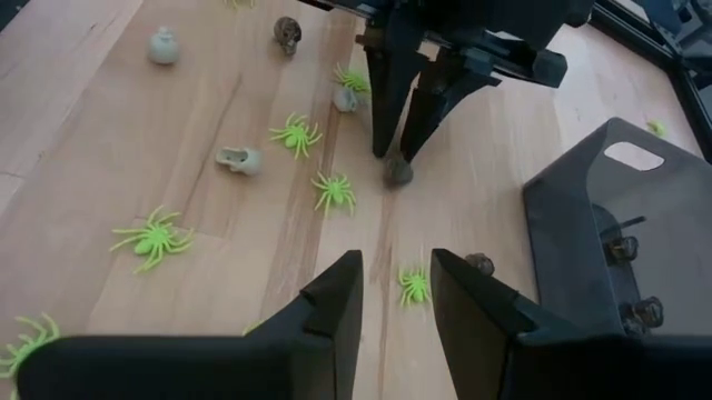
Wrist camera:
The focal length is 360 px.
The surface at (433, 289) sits 99 millimetres from the camera.
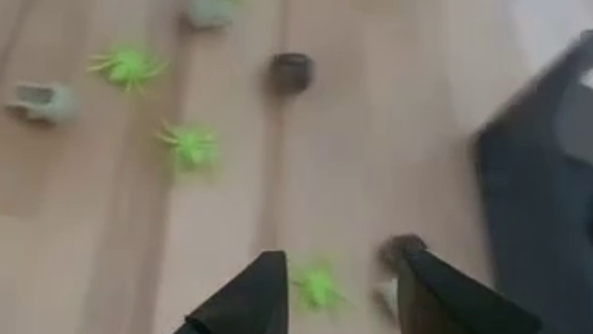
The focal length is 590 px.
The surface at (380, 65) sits 332 millimetres from the camera.
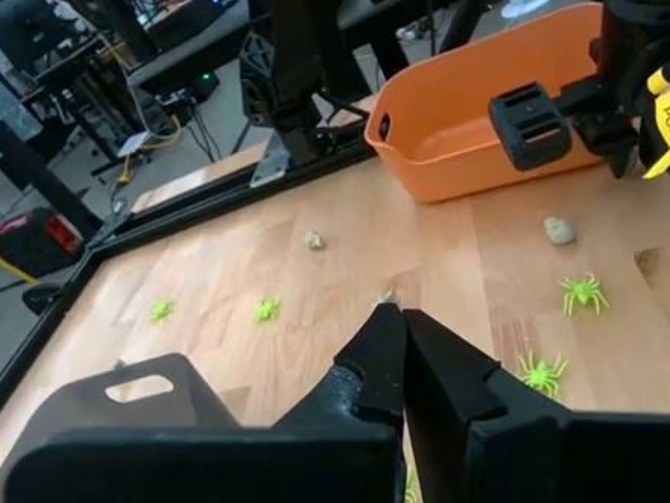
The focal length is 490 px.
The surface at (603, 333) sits 276 millimetres from the camera.
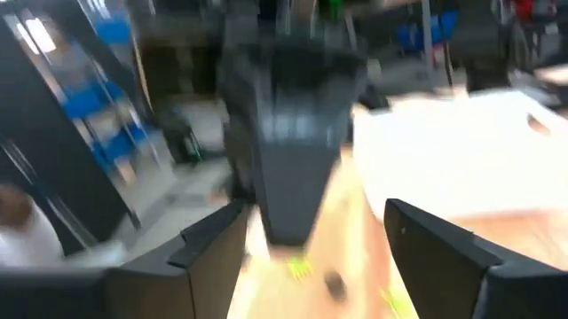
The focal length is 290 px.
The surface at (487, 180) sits 305 millimetres from the camera.
